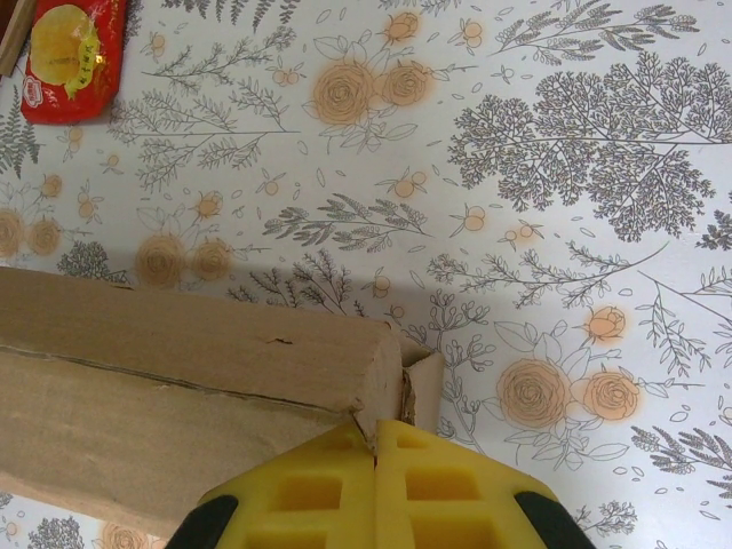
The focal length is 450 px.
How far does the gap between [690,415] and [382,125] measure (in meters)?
0.24

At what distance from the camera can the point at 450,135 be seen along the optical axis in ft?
0.90

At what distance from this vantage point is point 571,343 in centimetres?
25.0

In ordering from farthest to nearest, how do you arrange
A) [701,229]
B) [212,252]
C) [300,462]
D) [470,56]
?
1. [212,252]
2. [470,56]
3. [701,229]
4. [300,462]

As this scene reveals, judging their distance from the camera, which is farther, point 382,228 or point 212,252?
point 212,252

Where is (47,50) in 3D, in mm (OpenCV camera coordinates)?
(-241, -167, 331)

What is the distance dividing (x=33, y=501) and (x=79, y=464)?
300 mm

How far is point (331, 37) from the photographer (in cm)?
29.7

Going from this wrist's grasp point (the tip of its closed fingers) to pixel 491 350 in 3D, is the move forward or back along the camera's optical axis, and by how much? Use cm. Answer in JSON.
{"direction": "forward", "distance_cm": 16.7}

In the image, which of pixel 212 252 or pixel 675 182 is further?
pixel 212 252

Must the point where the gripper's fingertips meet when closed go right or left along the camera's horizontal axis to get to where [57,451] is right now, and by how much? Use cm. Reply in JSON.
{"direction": "left", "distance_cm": 8.0}

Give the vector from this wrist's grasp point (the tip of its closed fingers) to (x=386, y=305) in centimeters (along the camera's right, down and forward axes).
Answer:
(0.9, -1.6, 18.3)

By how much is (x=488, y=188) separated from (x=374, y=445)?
0.22 m

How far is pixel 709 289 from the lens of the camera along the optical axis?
236 millimetres

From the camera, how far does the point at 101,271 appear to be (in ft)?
1.07

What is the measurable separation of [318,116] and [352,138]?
1.16 inches

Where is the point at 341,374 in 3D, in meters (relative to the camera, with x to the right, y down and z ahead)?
(-0.005, 0.019, 0.086)

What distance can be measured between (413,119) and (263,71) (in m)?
0.11

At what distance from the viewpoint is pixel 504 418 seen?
255 millimetres

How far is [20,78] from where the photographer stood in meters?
0.36

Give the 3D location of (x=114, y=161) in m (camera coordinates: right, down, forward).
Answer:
(-0.190, -0.084, 0.330)

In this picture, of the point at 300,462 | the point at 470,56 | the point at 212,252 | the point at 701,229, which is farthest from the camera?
the point at 212,252

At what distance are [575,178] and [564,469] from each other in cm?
16.4

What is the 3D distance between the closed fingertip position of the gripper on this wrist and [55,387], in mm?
75

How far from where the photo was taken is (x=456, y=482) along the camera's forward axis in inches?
2.82

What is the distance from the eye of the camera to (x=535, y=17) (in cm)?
26.8

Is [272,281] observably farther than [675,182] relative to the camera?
Yes
